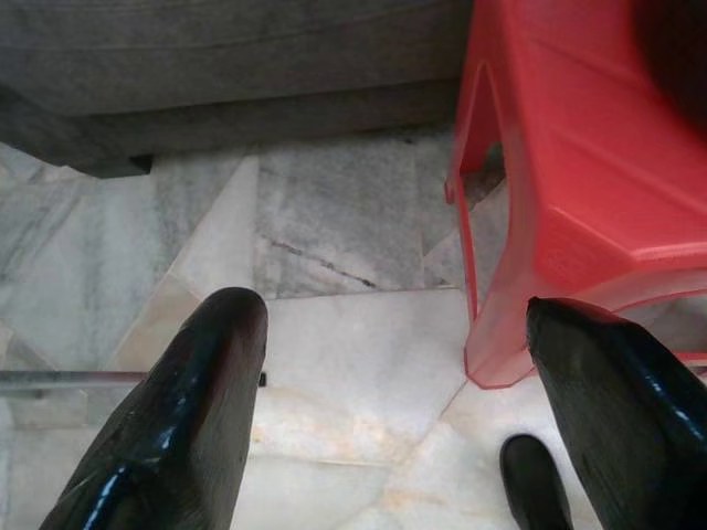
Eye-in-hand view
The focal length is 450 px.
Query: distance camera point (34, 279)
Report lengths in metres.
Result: 0.895
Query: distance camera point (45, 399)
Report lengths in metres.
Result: 0.818
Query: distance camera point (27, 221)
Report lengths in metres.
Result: 0.945
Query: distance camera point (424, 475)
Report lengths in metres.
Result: 0.616
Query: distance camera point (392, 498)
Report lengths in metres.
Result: 0.618
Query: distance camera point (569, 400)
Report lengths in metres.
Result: 0.085
